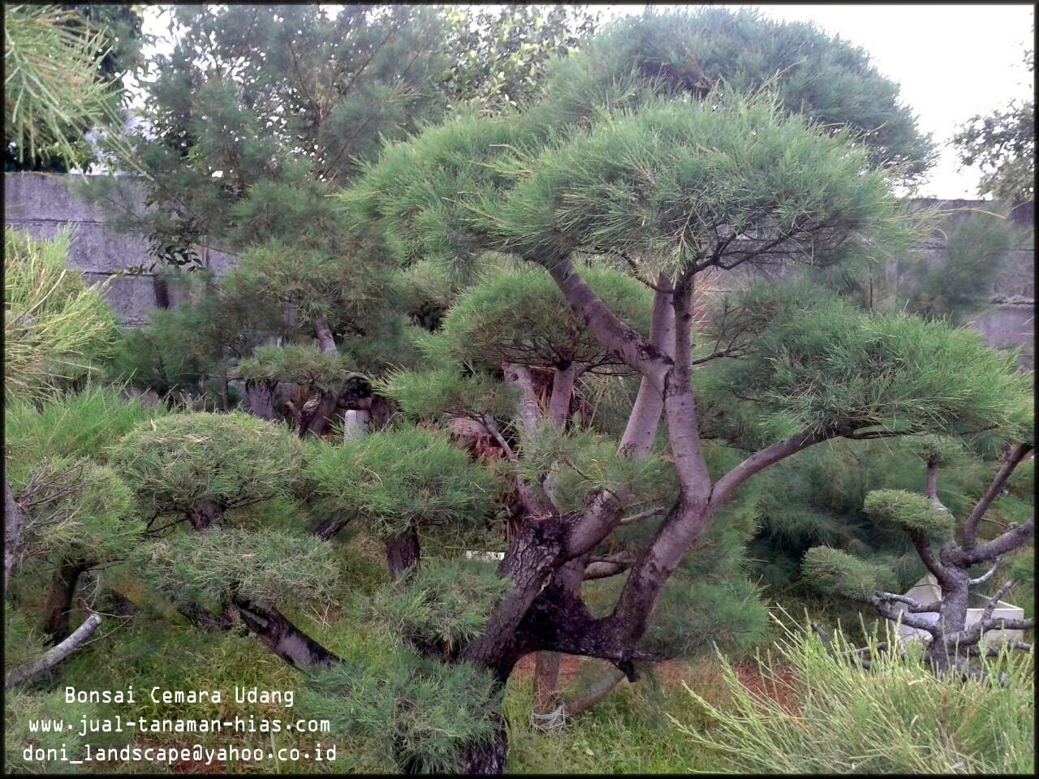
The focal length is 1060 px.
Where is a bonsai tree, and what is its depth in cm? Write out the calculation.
Pixel: (671, 247)
Edge pixels: (500, 766), (749, 101)
Span in the image = √((749 − 500)² + (766 − 101)²) = 710 px
Real span ≈ 222.1 cm
Distance = focal length × real span / span in the image = 1060 × 222.1 / 710 = 331.6 cm
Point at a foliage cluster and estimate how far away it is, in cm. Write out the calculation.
Pixel: (208, 461)
Edge pixels: (114, 463), (301, 459)
Span in the image = √((301 − 114)² + (463 − 459)²) = 187 px
Real span ≈ 66.1 cm
Distance = focal length × real span / span in the image = 1060 × 66.1 / 187 = 374.7 cm
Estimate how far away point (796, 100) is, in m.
3.634
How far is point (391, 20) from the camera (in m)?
5.313
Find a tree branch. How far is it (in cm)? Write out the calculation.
Pixel: (765, 461)
Edge pixels: (711, 493), (827, 429)
Span in the image = √((827 − 711)² + (493 − 429)²) = 132 px
Real span ≈ 46.2 cm
Distance = focal length × real span / span in the image = 1060 × 46.2 / 132 = 371.0 cm
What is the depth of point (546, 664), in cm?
466.5
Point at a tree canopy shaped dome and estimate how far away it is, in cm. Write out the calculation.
Pixel: (694, 191)
Edge pixels: (470, 207), (887, 188)
Span in the image = √((887 − 470)² + (207 − 188)²) = 417 px
Real span ≈ 124.9 cm
Distance = focal length × real span / span in the image = 1060 × 124.9 / 417 = 317.5 cm
